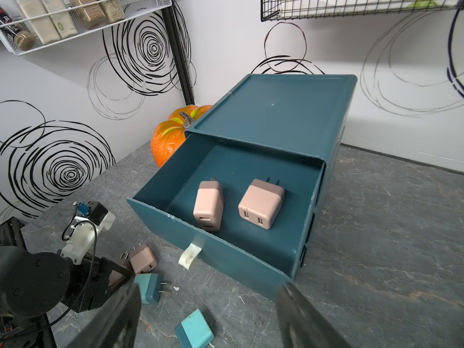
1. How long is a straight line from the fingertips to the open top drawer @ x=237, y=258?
~7.7 cm
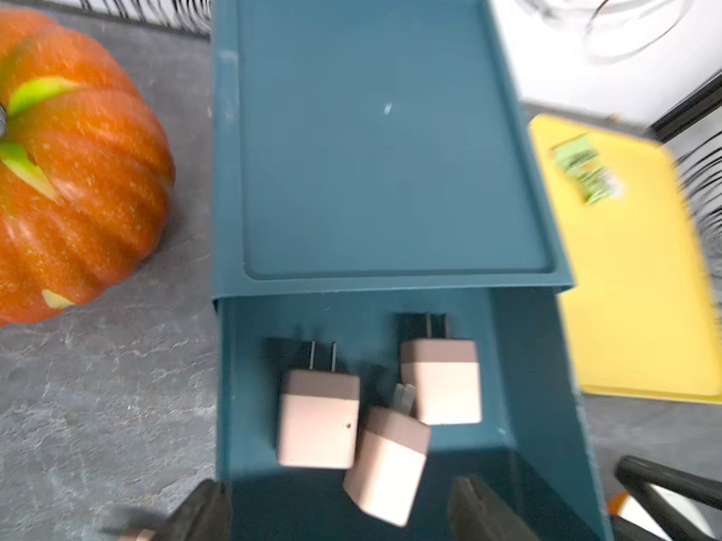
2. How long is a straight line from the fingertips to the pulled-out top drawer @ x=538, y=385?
~17.4 cm
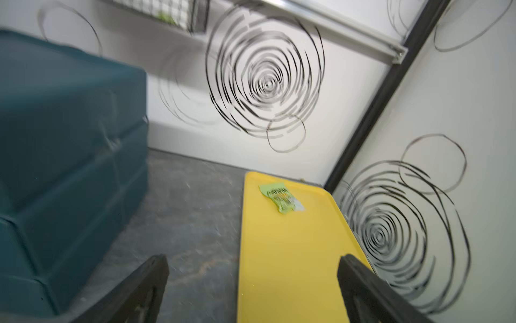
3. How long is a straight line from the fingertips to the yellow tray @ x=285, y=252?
~28.3 cm
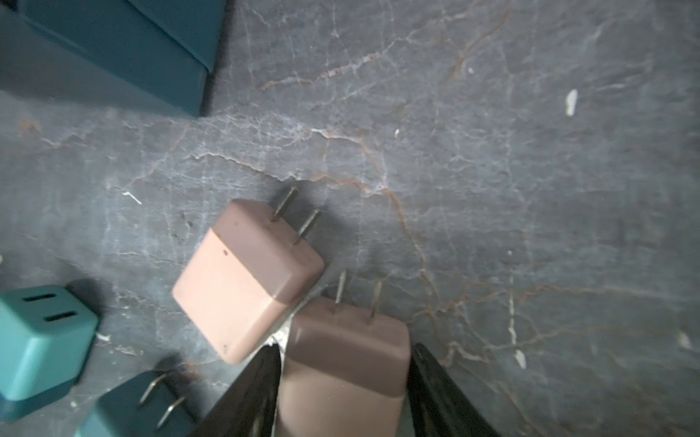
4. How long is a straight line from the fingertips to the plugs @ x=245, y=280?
~4.7 cm
